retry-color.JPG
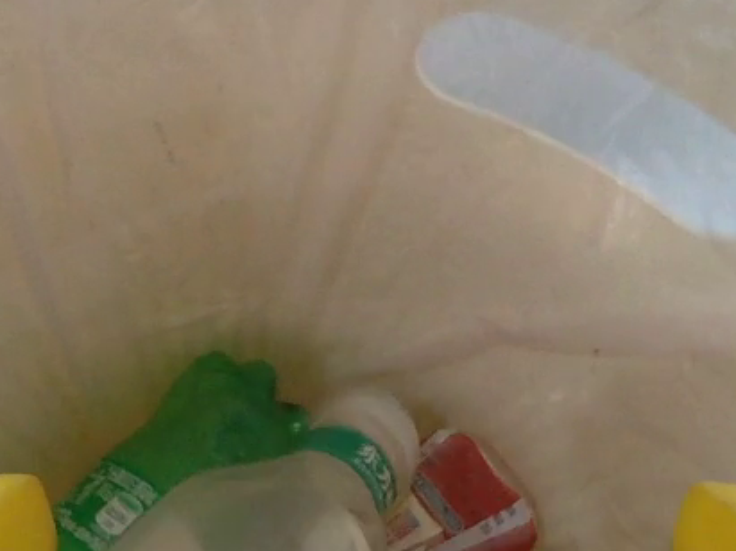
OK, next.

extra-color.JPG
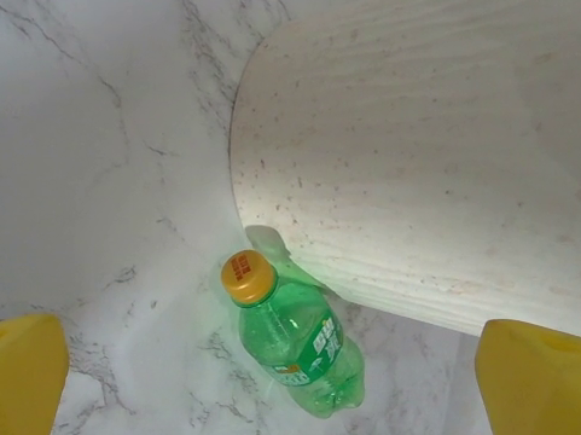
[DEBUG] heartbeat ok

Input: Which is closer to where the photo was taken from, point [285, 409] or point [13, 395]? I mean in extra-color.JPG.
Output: point [13, 395]
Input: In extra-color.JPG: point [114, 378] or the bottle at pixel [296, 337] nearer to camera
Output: point [114, 378]
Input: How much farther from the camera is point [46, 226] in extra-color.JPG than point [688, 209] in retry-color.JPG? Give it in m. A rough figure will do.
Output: 0.05
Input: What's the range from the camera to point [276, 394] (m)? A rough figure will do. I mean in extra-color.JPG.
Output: 0.37
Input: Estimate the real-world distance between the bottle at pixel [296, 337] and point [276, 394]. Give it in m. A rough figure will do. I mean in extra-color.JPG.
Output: 0.10
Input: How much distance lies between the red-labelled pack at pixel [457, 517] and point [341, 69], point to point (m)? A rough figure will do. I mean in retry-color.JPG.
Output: 0.17
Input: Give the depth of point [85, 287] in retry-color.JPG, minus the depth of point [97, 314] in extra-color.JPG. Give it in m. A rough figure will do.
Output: -0.04
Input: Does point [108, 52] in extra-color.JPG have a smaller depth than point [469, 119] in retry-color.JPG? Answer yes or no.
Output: no
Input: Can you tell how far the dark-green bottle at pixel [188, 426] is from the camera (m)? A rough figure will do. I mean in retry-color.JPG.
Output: 0.24
